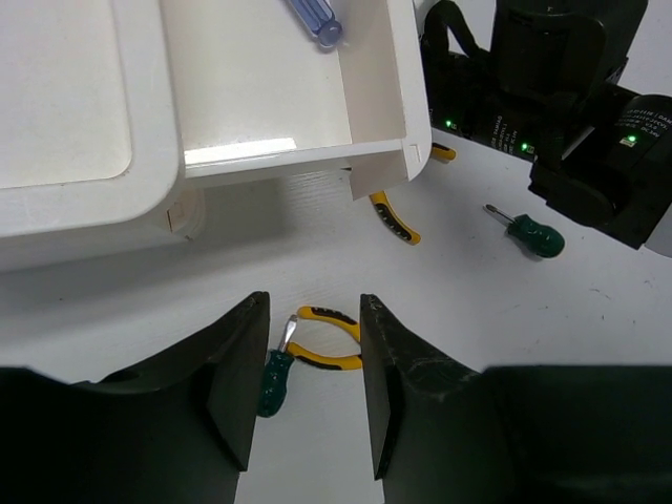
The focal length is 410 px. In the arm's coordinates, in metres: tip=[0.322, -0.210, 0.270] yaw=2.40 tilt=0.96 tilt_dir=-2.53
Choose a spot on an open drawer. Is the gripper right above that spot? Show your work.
Open drawer: at (372, 95)
Spot straight below the gripper: (245, 284)
Offset right in the picture ~ 0.046 m
Offset up in the picture ~ 0.106 m
Picture right, in the arm's axes = (cos(yaw), sin(yaw)) = (cos(2.40), sin(2.40)) = (-0.737, 0.675)
Picture up, in the arm's axes = (-sin(yaw), cos(yaw)) = (-0.675, -0.737)
Move = offset right * picture right + offset up * picture up = 0.046 * (-0.737, 0.675) + 0.106 * (-0.675, -0.737) = (-0.105, -0.047) m
New position = tip + move = (0.322, -0.210) + (-0.105, -0.047) = (0.217, -0.257) m
Length of the move = sqrt((-0.105)**2 + (-0.047)**2) = 0.115 m
Lined up (within 0.02 m)? 0.115 >= 0.02, so no
